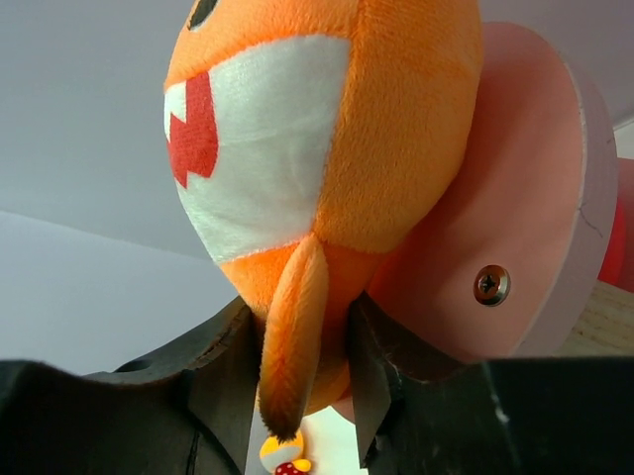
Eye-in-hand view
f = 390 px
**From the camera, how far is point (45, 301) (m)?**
0.906 m

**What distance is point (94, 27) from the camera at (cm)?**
42.4 cm

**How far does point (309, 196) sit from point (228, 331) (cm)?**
3.9 cm

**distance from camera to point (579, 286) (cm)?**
10.3 cm

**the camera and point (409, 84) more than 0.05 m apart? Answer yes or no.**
yes

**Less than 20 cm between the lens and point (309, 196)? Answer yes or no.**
yes

